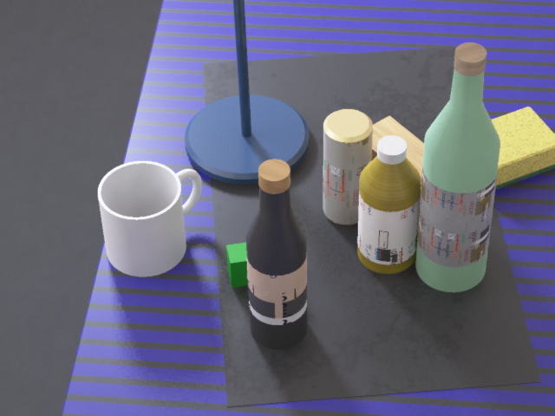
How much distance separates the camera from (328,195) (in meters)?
1.65

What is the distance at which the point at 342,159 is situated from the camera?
1595 mm

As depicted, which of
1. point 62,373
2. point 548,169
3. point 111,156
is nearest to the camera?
point 548,169

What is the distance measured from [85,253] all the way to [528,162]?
1072 mm

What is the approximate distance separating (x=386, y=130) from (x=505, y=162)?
142 mm

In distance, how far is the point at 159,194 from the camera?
1.65 m

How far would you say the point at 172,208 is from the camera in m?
1.57

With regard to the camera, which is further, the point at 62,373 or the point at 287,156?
the point at 62,373

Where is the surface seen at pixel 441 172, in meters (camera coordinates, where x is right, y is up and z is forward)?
(0.164, 0.036, 1.480)

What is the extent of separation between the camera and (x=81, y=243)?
8.475ft

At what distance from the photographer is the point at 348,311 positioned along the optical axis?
1.58 meters

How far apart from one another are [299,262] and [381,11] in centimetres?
58.0

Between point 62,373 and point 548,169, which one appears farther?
point 62,373

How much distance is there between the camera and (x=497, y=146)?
1479 mm

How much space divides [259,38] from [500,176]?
39.6 centimetres

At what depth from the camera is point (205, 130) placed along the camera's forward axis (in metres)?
1.76

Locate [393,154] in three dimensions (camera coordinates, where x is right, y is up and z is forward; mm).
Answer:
(118, 54, 1517)

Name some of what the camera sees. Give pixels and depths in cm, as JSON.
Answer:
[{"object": "can", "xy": [345, 163], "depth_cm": 159.9}, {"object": "bottle", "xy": [388, 209], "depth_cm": 154.8}]
